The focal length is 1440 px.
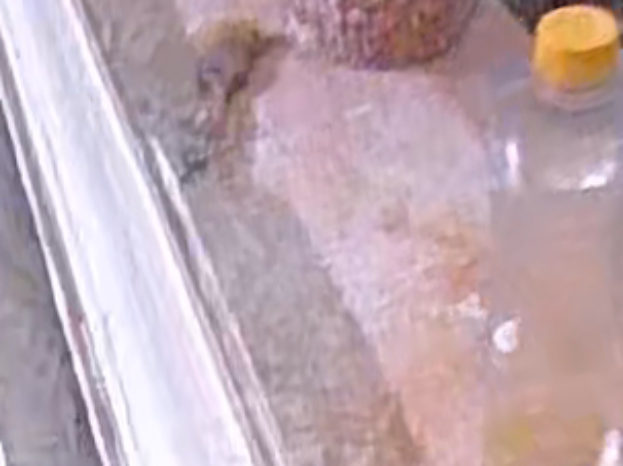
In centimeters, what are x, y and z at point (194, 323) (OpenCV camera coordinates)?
(-7.2, 5.5, 87.9)

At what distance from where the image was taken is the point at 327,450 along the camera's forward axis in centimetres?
86.0

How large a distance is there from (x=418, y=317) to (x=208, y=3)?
0.403 meters

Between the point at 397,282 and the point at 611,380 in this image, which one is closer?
the point at 611,380

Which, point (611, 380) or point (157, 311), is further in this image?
point (157, 311)

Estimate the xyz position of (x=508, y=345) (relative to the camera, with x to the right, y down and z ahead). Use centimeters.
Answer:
(9.3, 5.3, 70.2)

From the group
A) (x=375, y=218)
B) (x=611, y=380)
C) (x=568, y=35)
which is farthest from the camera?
(x=375, y=218)

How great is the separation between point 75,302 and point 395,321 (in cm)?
20.2

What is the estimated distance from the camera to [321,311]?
94.4 cm

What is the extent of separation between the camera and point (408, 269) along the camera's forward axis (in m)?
0.963

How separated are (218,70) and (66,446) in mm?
425

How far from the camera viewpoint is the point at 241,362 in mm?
841

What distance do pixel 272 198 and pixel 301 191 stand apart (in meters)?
0.022

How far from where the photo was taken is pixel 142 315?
88.9cm

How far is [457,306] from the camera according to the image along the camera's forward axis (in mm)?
918

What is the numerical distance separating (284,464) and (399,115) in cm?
38.5

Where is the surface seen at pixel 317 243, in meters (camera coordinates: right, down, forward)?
(0.004, 0.007, 1.011)

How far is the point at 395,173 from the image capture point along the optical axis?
1.038 m

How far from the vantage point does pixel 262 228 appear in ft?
3.423

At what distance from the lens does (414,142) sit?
107.1 centimetres

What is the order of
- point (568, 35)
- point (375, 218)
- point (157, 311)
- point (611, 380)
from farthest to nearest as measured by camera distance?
1. point (375, 218)
2. point (157, 311)
3. point (611, 380)
4. point (568, 35)

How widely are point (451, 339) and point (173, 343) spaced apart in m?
0.170

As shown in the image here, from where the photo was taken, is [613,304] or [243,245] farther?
[243,245]
